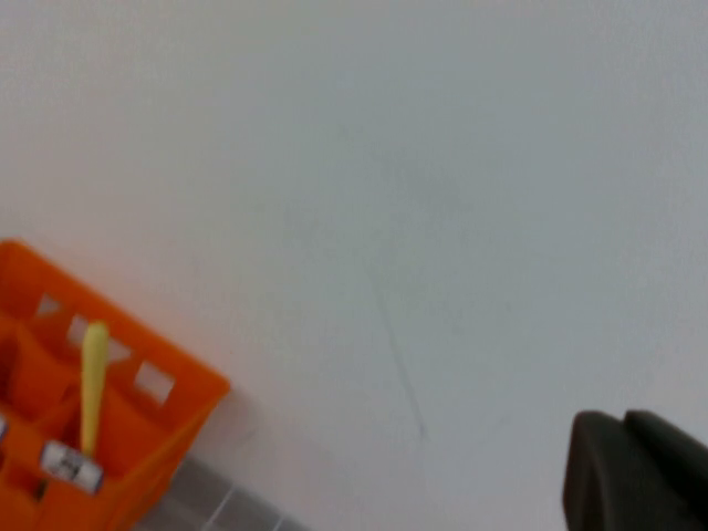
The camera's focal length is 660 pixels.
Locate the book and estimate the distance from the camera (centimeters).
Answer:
I can't answer that: there isn't a book in the photo.
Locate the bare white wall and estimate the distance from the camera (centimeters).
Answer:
(387, 166), 43.8 centimetres
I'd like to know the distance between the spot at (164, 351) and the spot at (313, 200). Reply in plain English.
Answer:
My estimate is 18.2 centimetres.
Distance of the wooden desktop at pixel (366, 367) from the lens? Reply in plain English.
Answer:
I can't see the wooden desktop here.
